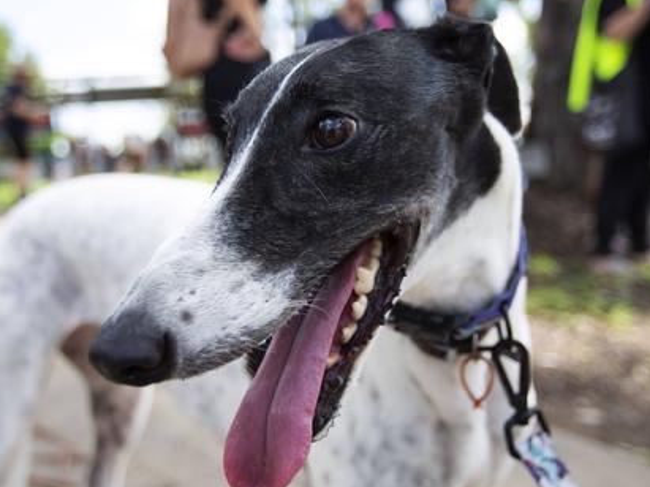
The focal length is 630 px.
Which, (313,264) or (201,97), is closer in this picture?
(313,264)

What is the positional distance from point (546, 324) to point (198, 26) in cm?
252

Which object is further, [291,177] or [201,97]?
[201,97]

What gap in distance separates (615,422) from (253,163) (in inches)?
88.2

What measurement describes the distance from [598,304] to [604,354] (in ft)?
2.29

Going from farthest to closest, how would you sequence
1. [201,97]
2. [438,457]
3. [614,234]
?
[614,234], [201,97], [438,457]

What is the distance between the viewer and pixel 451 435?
133 cm

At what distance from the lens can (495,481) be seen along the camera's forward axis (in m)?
1.43

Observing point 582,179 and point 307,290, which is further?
point 582,179

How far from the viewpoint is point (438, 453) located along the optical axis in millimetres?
1321

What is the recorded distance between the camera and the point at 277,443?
1018mm

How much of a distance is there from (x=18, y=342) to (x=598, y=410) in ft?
7.63

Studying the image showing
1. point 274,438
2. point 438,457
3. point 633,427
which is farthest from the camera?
point 633,427

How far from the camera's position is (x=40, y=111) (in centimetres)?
1919

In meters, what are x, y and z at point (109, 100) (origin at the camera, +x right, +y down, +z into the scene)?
(-10.54, -7.01, 31.25)

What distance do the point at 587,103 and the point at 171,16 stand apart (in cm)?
263

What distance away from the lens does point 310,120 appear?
1107 mm

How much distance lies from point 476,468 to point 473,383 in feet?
0.59

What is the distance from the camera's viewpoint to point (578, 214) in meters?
5.47

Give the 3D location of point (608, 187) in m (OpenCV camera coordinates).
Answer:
(1.88, -0.37, 4.16)

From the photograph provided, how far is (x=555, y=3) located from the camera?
5815mm

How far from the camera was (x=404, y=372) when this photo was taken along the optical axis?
4.47 feet

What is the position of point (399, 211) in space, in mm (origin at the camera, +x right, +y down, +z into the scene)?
(130, -57, 1103)
